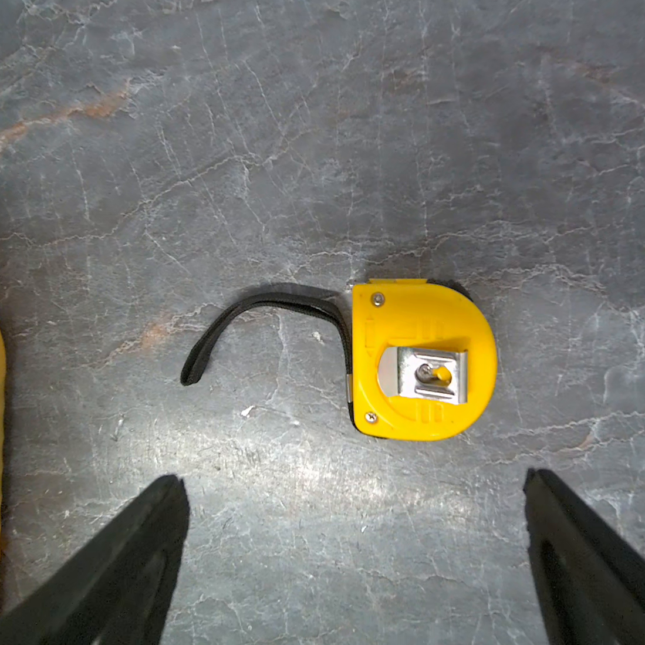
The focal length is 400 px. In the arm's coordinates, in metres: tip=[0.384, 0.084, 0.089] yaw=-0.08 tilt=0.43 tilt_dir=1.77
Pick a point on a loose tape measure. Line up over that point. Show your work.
Loose tape measure: at (425, 361)
Where the gripper would land: (373, 416)
Gap right in the picture ≈ 0.019 m
Gap up in the picture ≈ 0.022 m
Picture right, in the arm's axes = (cos(yaw), sin(yaw)) = (cos(-0.08), sin(-0.08)) = (0.997, -0.080)
Picture up, in the arm's axes = (-sin(yaw), cos(yaw)) = (0.080, 0.997)
Move = gap right × picture right + gap up × picture up = 0.019 × (0.997, -0.080) + 0.022 × (0.080, 0.997) = (0.021, 0.020) m
New position = tip + move = (0.384, 0.084) + (0.021, 0.020) = (0.405, 0.104) m
Distance to move = √(0.021² + 0.020²) = 0.029 m
Lined up already (within 0.02 m)? 0.029 ≥ 0.02, so no
